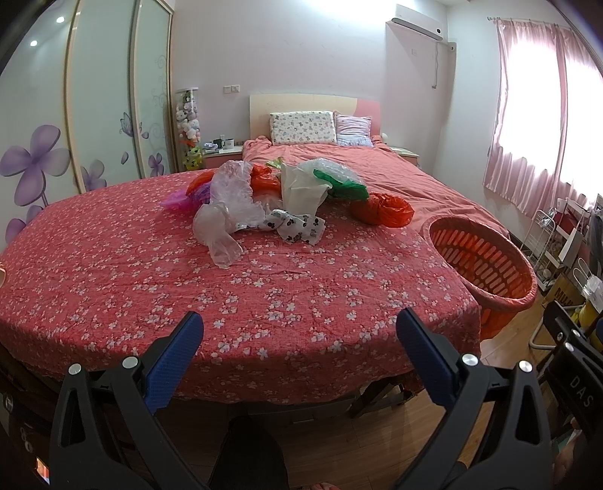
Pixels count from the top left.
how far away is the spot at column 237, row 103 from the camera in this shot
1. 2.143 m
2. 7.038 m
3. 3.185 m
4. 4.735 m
1
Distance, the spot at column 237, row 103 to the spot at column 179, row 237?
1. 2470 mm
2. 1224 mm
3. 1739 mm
1
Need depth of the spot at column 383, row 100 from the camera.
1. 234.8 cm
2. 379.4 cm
1
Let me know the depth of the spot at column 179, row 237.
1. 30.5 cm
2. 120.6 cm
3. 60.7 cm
1
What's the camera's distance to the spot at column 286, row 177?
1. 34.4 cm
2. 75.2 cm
1
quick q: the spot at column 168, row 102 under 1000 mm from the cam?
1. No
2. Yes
1
